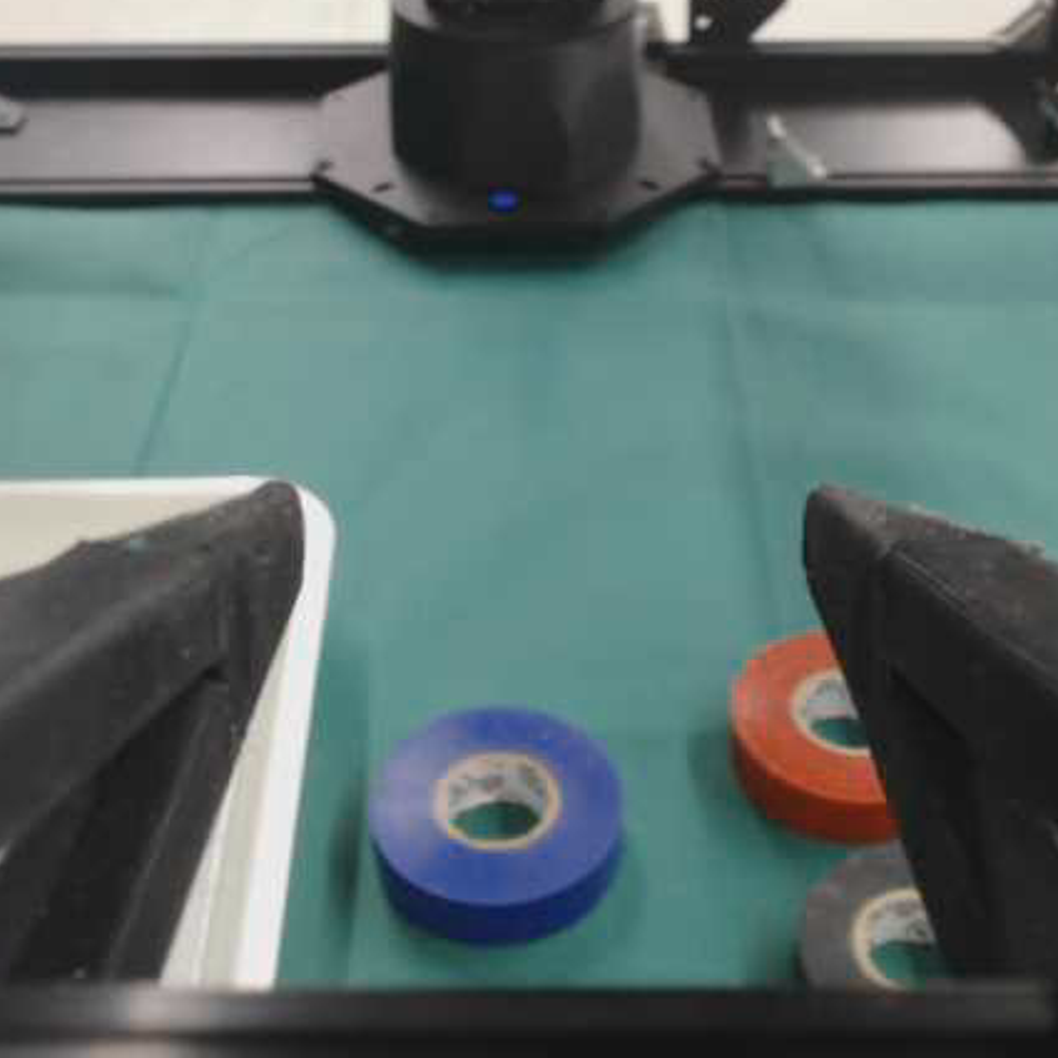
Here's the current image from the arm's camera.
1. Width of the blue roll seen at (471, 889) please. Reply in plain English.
Measured across, the blue roll seen at (471, 889) comes to 7.3 cm.
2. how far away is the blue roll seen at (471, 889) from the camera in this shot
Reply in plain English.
In this image, the depth of the blue roll seen at (471, 889) is roughly 44.8 cm.
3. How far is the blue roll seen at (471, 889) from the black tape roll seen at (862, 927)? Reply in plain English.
From the blue roll seen at (471, 889) to the black tape roll seen at (862, 927) it is 10.9 cm.
